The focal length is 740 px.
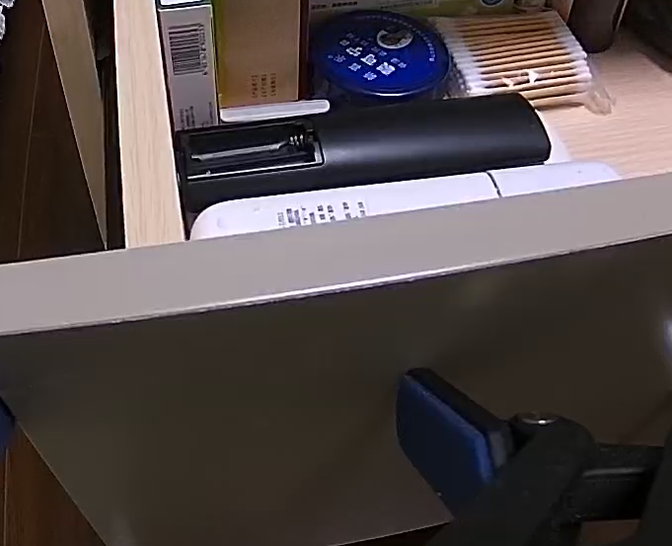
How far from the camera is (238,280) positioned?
0.120 meters

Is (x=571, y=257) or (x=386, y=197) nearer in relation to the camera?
(x=571, y=257)

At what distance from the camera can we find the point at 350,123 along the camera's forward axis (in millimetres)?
286

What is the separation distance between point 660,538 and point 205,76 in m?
0.241

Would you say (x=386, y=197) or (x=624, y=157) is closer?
(x=386, y=197)

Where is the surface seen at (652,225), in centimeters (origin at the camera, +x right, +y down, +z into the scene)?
(6.2, -0.8, 13.5)

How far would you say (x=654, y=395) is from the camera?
0.190 m

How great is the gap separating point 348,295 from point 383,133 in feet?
0.569

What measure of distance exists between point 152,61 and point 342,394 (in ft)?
0.432

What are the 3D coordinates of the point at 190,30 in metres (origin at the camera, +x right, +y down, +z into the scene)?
(-0.051, -0.087, 0.253)

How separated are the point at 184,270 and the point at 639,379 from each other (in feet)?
0.404

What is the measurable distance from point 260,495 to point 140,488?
0.099 feet

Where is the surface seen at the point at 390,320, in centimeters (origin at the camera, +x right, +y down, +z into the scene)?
(1.0, 0.8, 13.1)

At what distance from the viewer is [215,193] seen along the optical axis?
265 mm

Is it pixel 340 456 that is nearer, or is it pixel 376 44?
pixel 340 456

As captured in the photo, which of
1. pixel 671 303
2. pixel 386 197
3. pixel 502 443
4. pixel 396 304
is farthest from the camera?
pixel 386 197

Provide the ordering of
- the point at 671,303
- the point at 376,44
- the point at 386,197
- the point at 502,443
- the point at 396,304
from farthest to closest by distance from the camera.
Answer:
1. the point at 376,44
2. the point at 386,197
3. the point at 671,303
4. the point at 396,304
5. the point at 502,443

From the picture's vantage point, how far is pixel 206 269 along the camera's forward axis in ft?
0.395

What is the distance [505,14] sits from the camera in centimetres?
37.4

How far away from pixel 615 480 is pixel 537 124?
228mm

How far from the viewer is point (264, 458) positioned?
16.1cm

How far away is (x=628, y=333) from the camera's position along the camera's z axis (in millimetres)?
158

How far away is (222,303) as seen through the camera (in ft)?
0.384
